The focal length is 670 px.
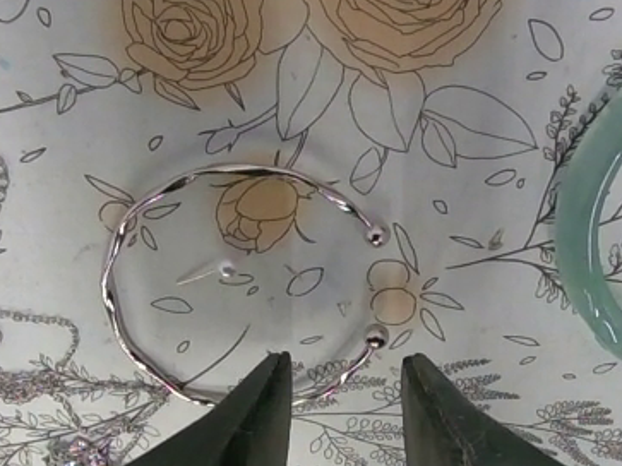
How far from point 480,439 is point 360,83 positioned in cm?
7.5

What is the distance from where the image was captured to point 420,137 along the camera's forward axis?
0.140 metres

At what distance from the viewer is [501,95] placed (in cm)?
13.6

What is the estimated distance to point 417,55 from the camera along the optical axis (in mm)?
133

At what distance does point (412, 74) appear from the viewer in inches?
5.30

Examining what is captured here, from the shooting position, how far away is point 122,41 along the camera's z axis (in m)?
0.132

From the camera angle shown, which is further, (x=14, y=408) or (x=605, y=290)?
(x=14, y=408)

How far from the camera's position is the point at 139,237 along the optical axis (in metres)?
0.148

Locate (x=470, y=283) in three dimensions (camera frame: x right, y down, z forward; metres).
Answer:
(0.037, 0.012, 0.153)

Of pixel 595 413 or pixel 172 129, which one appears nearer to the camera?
pixel 172 129

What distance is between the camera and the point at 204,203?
145mm

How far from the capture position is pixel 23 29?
0.431 feet

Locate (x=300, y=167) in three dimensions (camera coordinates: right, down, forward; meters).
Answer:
(-0.002, -0.014, 0.142)

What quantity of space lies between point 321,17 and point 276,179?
3.3 cm

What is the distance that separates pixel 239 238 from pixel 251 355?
0.099ft

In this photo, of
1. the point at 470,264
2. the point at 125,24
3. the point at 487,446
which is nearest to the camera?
the point at 487,446

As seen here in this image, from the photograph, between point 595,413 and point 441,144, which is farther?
point 595,413

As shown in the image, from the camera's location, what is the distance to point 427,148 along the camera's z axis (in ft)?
0.461

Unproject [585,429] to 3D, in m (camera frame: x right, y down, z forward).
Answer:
(0.073, 0.052, 0.170)

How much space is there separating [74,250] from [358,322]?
0.065 metres

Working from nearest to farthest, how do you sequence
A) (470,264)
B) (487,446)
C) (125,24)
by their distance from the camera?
(487,446) → (125,24) → (470,264)

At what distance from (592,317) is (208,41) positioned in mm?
101
